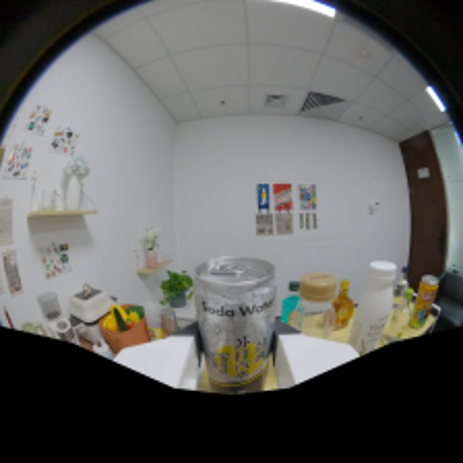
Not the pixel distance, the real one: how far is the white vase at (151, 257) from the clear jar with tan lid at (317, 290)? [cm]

136 centimeters

